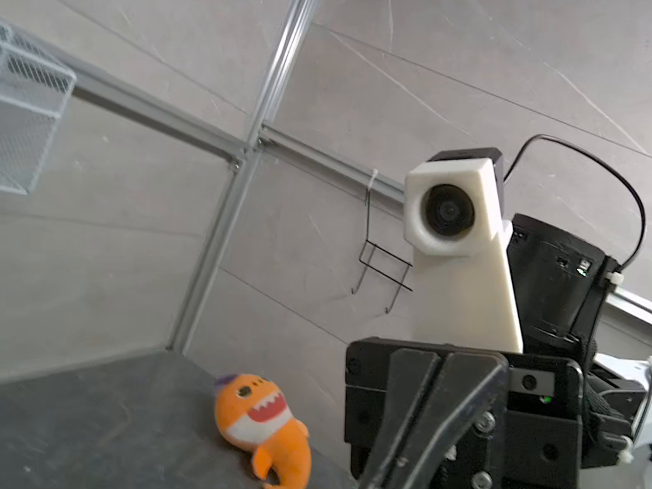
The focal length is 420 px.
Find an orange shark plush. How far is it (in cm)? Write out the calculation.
Pixel: (255, 420)
Endpoints: (224, 377), (306, 485)
Size in pixels = √((306 − 224)² + (485 − 377)²) = 136 px
Physical size ≈ 21.4 cm
Distance from the camera = focal length × physical size / size in pixels = 420 × 21.4 / 136 = 66.1 cm
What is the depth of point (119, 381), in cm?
70.6
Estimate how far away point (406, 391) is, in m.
0.146
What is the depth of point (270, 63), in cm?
84.5
